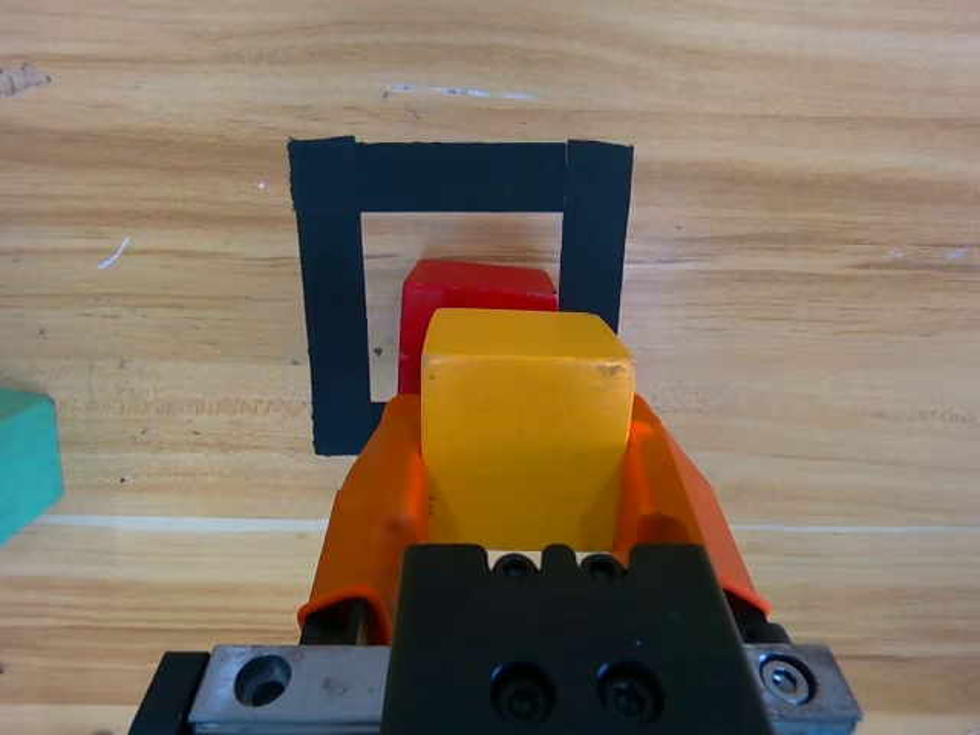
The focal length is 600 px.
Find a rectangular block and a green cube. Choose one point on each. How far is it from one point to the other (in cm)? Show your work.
Rectangular block: pixel (525, 389), depth ≈ 11.9 cm
Green cube: pixel (28, 424), depth ≈ 19.4 cm
Gap in the image plane ≈ 15.9 cm
Depth gap = 19.4 - 11.9 = 7.5 cm
Distance = √(gap in the image plane² + depth gap²) = √(15.9² + 7.5²) = 17.6 cm
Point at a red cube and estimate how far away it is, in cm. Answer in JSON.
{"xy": [437, 284], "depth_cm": 16.0}
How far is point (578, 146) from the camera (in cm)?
17.8
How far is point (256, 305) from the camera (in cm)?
19.4
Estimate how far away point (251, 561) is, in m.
0.23
